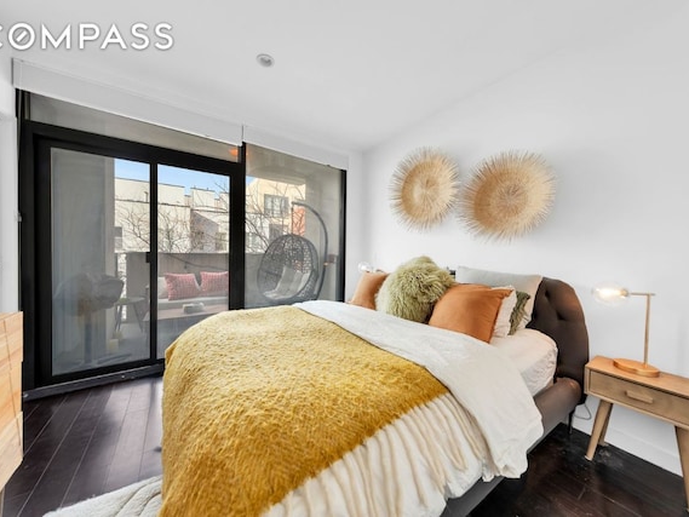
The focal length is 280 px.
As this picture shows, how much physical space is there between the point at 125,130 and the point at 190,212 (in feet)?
2.65

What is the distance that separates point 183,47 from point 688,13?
2.96 meters

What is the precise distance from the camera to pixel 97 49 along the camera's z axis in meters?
1.90

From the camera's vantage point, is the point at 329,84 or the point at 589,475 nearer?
the point at 589,475

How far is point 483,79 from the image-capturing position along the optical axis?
2.24 meters

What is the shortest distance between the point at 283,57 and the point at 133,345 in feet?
8.90

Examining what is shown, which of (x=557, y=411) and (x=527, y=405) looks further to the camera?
(x=557, y=411)

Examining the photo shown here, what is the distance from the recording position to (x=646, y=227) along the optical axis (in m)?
1.60

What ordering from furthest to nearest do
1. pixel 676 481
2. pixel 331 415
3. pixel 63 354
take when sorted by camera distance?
1. pixel 63 354
2. pixel 676 481
3. pixel 331 415

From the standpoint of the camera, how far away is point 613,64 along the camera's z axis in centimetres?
172

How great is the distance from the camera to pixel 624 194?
1.68m

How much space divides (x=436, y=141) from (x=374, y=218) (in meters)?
1.12

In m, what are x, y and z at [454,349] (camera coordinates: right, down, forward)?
(0.51, 0.42, 1.28)

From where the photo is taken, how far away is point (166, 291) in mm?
2602

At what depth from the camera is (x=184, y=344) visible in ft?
4.92

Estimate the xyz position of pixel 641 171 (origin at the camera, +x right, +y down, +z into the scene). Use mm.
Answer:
(1711, -503, 1614)

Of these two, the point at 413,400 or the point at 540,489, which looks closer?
the point at 413,400

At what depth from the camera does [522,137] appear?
2.13 meters

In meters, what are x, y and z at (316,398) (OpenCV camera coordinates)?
(-0.09, 0.45, 0.88)

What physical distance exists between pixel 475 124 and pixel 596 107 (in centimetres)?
82

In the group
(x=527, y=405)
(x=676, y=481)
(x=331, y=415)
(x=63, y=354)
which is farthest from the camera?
(x=63, y=354)

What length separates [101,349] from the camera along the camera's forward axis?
235cm

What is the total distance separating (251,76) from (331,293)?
2455mm
